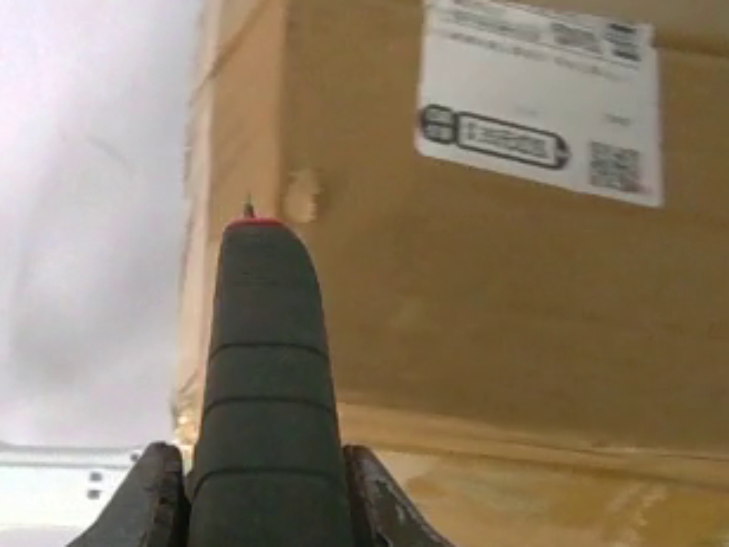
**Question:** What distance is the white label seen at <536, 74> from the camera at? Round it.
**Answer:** roughly 0.31 m

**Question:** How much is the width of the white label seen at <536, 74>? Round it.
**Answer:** roughly 0.07 m

